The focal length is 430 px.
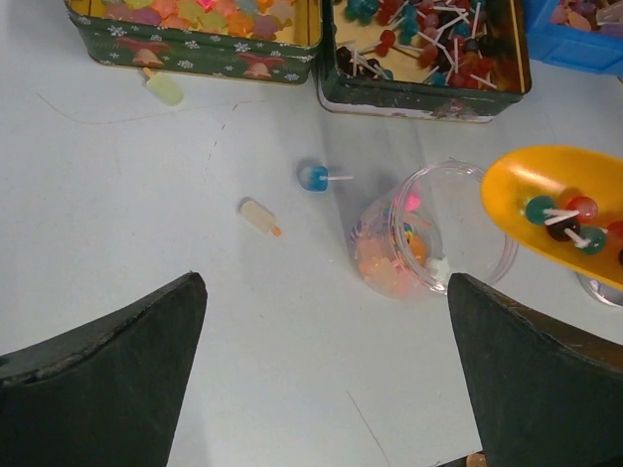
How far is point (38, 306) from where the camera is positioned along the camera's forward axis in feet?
0.944

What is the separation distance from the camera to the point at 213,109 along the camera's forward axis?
0.337 m

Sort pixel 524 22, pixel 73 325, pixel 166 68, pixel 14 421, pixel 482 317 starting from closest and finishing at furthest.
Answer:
pixel 14 421
pixel 482 317
pixel 73 325
pixel 166 68
pixel 524 22

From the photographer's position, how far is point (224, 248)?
32.1 centimetres

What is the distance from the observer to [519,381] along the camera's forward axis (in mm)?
92

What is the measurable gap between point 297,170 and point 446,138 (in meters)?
0.142

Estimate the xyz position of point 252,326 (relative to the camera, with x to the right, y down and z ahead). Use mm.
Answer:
(-43, 68, 315)

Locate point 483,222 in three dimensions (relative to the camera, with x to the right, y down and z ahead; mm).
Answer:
(152, -10, 371)

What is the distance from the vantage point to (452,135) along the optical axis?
381 millimetres

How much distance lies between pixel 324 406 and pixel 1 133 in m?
0.299

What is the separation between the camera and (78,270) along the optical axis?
29.7cm

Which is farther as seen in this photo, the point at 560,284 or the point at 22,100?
the point at 560,284

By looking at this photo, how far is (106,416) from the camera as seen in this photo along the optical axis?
0.087 meters

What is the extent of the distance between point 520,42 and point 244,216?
27.5 centimetres

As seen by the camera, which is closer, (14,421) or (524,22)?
(14,421)

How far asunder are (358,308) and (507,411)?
237 mm

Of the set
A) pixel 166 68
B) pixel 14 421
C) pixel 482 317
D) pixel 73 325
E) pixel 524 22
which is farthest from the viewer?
pixel 524 22

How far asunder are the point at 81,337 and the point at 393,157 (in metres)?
0.311

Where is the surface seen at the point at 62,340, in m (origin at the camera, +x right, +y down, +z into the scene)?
(-0.052, 0.022, 0.090)

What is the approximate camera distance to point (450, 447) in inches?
13.03

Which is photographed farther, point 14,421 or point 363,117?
point 363,117

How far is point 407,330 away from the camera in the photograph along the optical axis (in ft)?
1.115

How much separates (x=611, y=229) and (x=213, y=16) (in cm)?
31.8
